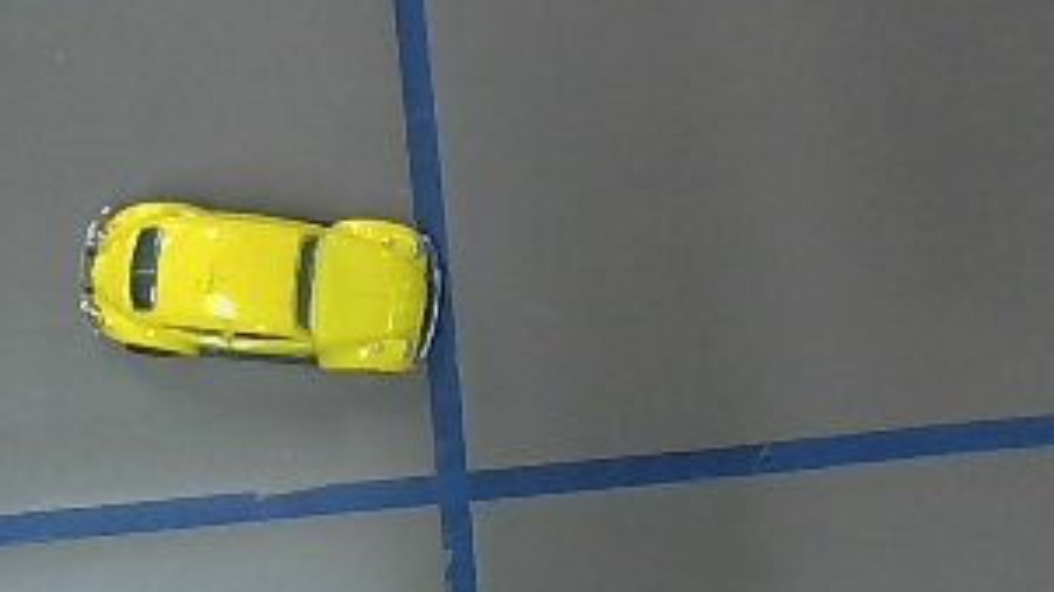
Measured along its longest side, the car is about 11.0 centimetres.
The z-distance from the camera to the car is 49.6 centimetres.
The car is approximately 4.3 centimetres in width.
